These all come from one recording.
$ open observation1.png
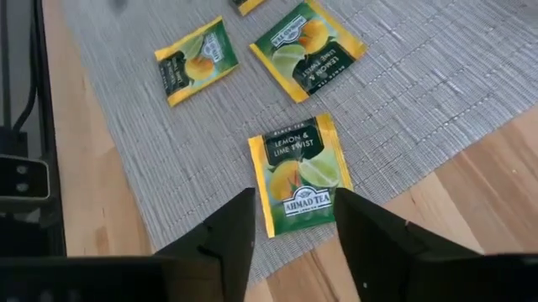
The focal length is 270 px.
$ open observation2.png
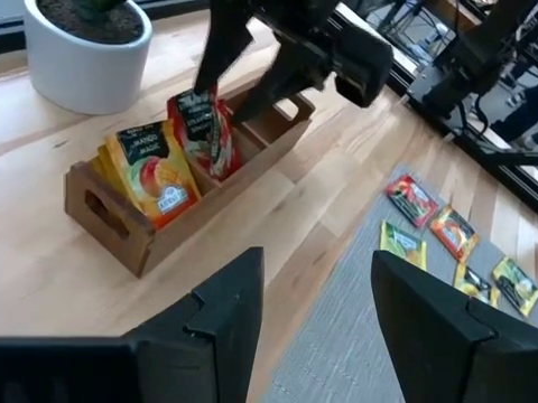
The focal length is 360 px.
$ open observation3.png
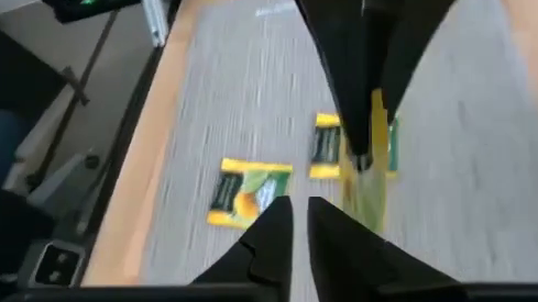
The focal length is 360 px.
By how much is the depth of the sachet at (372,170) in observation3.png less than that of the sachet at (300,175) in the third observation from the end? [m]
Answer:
0.060 m
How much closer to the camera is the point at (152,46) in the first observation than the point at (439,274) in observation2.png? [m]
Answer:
0.142 m
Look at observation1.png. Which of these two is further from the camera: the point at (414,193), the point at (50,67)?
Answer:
the point at (50,67)
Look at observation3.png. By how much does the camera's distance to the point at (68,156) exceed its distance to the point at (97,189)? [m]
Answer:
about 1.380 m
